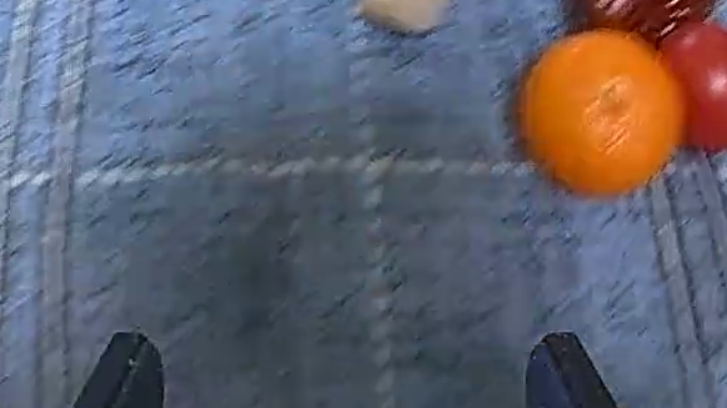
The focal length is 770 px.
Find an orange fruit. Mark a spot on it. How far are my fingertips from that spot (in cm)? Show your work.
Where the fingertips would meet: at (345, 345), depth ≈ 13.1 cm
Orange fruit: at (602, 109), depth ≈ 15.1 cm
Ahead = object depth - fingertip depth = 15.1 - 13.1 = 2.0 cm
Right of the fingertips ≈ 5.3 cm
Down from the fingertips ≈ -4.2 cm
Straight-line distance = √(ahead² + right² + down²) = √(2.0² + 5.3² + (-4.2)²) = 7.1 cm
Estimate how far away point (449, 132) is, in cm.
17.6
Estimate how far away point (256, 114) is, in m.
0.17
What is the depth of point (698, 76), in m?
0.16
